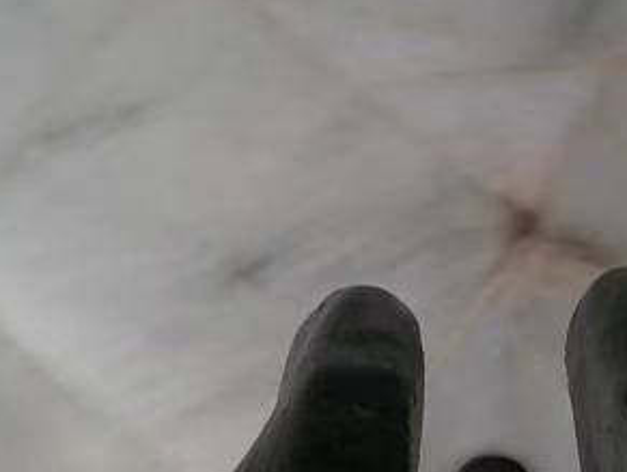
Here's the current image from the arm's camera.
the camera and pixel (580, 87) less than 40 in apart?
Answer: Yes.
For this image, determine the depth of pixel (528, 164).
Answer: 26.0 in.
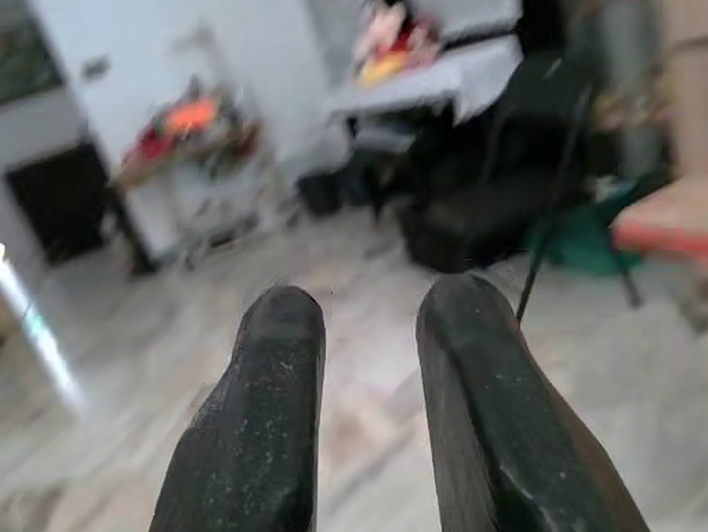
the camera and pixel (199, 455) less than 4 in apart?
Answer: Yes.
For this image, determine the depth of pixel (262, 419).
Answer: 2.5 in.
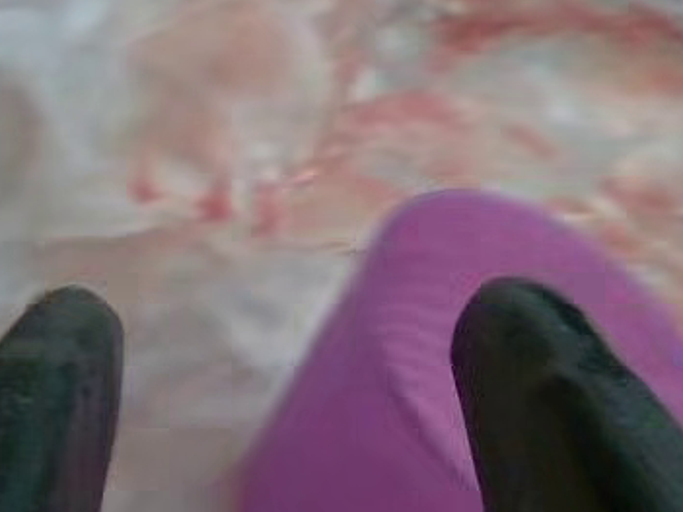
the camera and pixel (82, 359) less than 6 in apart?
Answer: Yes.
For this image, determine the depth of pixel (501, 78).
Answer: 15.3 in.
